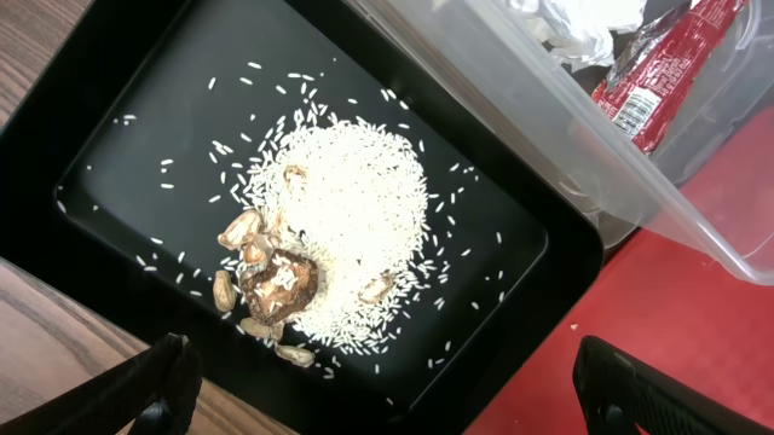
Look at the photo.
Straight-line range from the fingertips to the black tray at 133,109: 19.6 centimetres.
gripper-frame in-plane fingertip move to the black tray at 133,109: Left 13.4 centimetres, up 3.4 centimetres.
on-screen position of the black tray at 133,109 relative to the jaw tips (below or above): Above.
